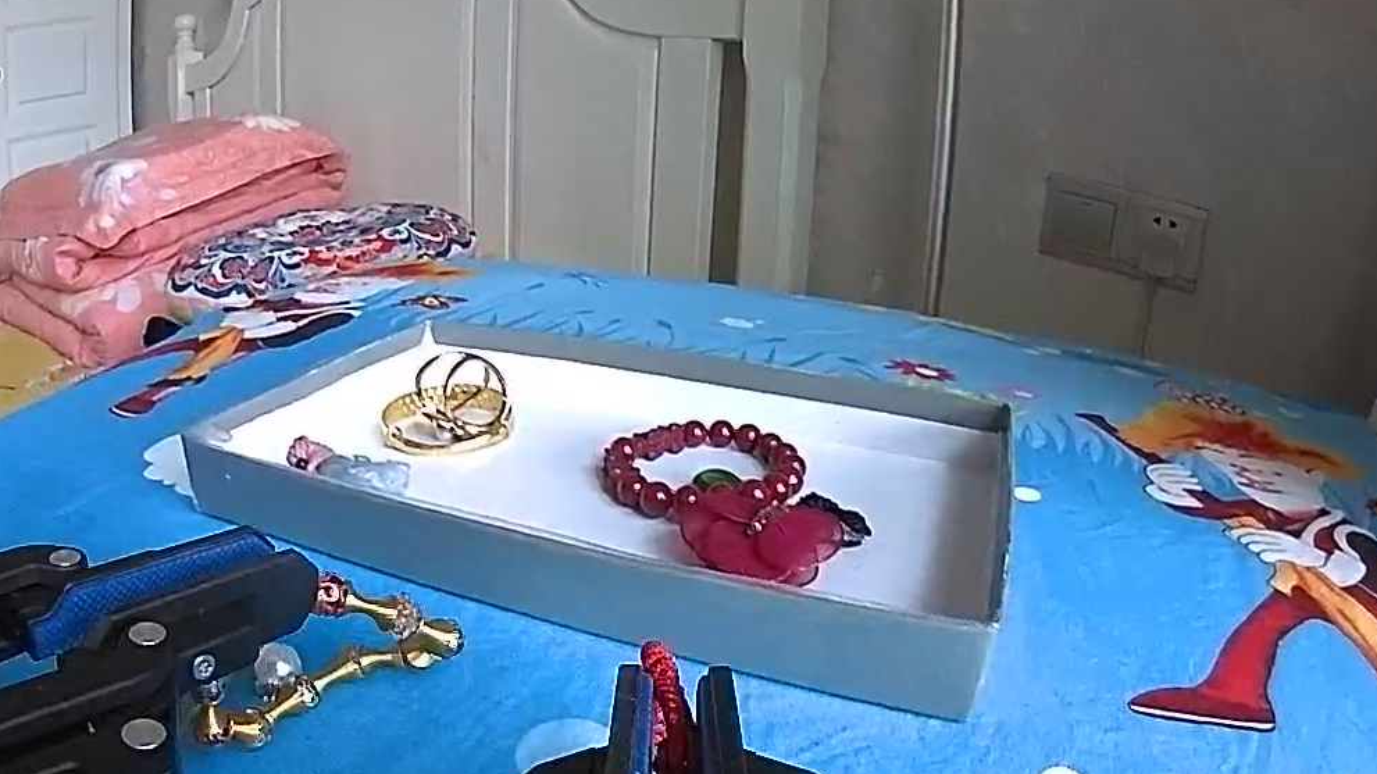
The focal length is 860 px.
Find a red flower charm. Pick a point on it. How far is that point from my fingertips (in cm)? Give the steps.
Where the fingertips would meet: pixel (677, 723), depth ≈ 12.9 cm
Red flower charm: pixel (745, 537), depth ≈ 25.9 cm
Forward = object depth - fingertip depth = 25.9 - 12.9 = 13.0 cm
Right of the fingertips ≈ 2.1 cm
Down from the fingertips ≈ -2.1 cm
Distance = sqrt(forward^2 + right^2 + down^2) = sqrt(13.0^2 + 2.1^2 + (-2.1)^2) = 13.3 cm
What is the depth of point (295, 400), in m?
0.347
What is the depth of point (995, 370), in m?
0.489
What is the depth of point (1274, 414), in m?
0.467
